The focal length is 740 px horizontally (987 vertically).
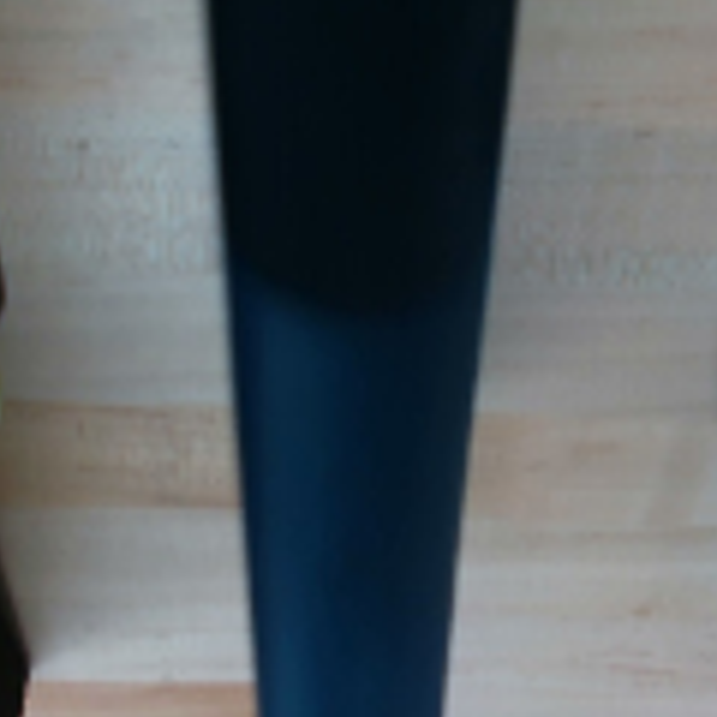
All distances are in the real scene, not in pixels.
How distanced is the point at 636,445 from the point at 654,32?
0.10m

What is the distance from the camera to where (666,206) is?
0.21 meters

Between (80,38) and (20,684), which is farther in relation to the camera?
(20,684)

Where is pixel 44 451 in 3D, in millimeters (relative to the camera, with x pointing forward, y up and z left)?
(240, -22, 101)

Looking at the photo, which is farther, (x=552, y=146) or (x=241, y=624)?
(x=241, y=624)

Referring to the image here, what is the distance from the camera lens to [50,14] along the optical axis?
0.18 metres

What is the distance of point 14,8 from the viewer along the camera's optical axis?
0.18 metres

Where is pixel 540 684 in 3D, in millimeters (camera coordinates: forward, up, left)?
(304, -100, -74)

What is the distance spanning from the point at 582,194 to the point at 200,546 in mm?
155

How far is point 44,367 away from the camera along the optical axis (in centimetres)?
22.4

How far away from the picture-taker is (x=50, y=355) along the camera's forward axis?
222mm

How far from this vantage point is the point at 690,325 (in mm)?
224

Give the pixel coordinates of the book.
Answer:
(361,367)

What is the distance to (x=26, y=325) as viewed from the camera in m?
0.22

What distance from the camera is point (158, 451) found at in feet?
0.79

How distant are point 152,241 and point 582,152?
11.8 centimetres

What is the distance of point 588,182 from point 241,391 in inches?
4.31
